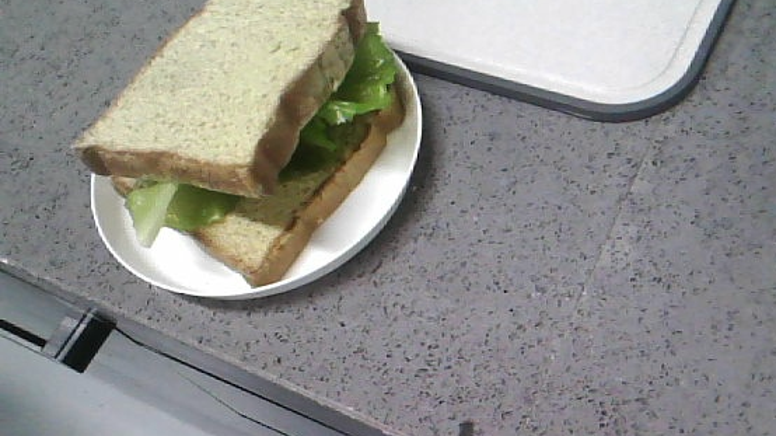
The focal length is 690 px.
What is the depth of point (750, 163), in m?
0.341
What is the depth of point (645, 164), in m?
0.351
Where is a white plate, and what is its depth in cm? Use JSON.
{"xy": [356, 219], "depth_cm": 35.5}
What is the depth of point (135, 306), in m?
0.363
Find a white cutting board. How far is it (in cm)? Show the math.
Location: (560, 35)
Edges: (405, 57), (708, 57)
Span in the image = 708 − 405 = 303 px
Real span ≈ 16.6 cm
Distance from the camera = focal length × real span / span in the image = 690 × 16.6 / 303 = 37.8 cm
